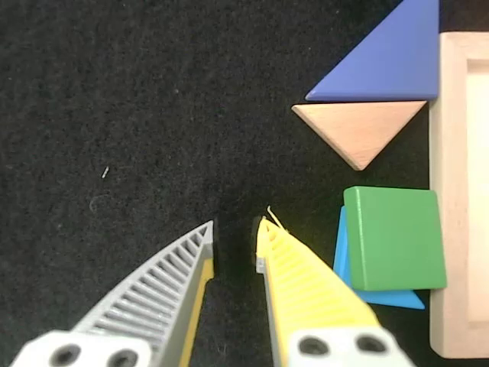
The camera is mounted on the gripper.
Can you measure the purple triangle at <390, 61> to the green square at <393, 238>?
(A) 1.5 cm
(B) 3.1 cm
(C) 6.4 cm
(D) 0.8 cm
Answer:
C
Set the gripper width for the green square at <393, 238>: how wide is it?
(A) 2.3 cm
(B) 3.4 cm
Answer:
B
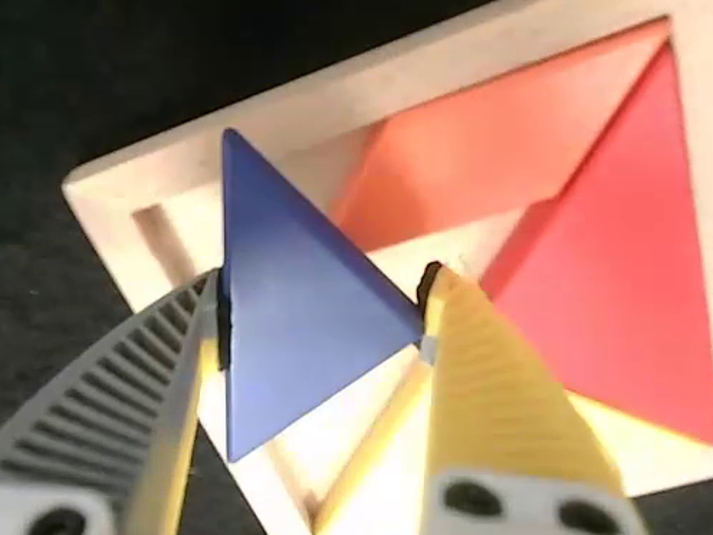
Can you measure the red triangle at <631, 271> to the square wooden tray at <401, 69>?
(A) 6.3 cm
(B) 3.2 cm
Answer:
A
